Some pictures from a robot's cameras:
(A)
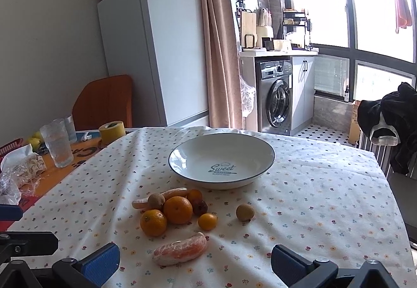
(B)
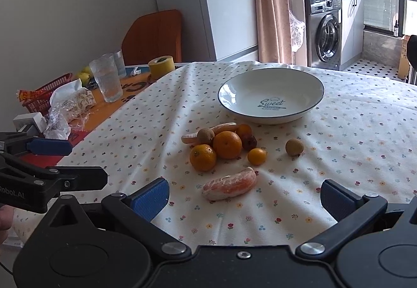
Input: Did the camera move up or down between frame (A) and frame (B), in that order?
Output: down
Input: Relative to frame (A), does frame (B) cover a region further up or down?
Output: down
